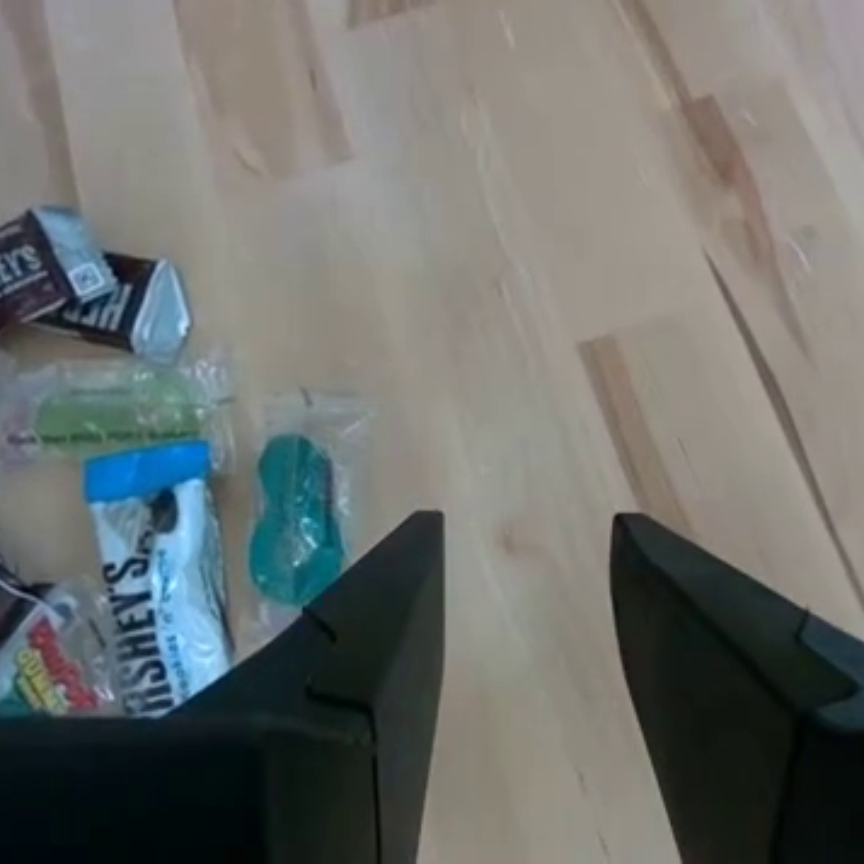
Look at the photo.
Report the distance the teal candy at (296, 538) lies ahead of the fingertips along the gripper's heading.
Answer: 8.1 cm
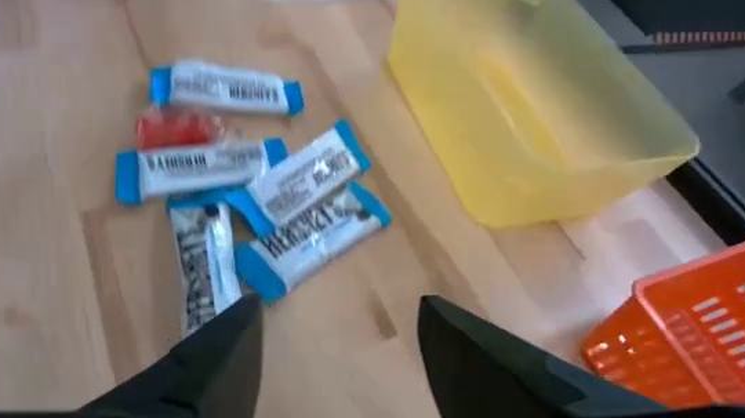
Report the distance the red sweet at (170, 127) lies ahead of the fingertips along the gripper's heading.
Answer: 15.4 cm
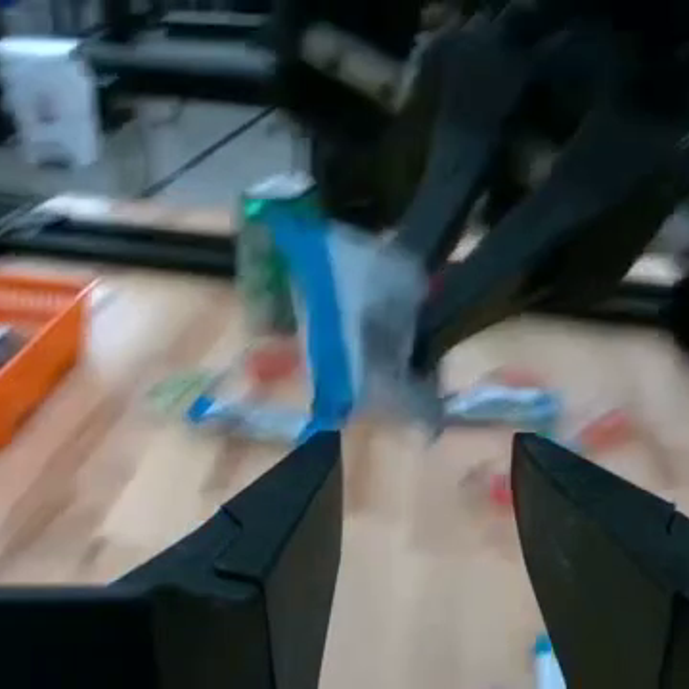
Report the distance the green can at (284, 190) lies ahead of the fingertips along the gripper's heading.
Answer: 41.1 cm
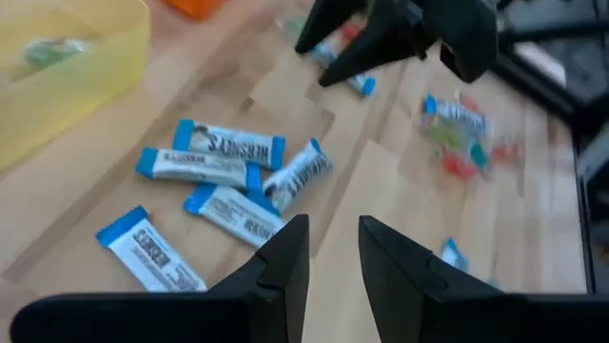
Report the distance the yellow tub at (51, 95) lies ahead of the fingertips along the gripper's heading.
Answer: 10.5 cm
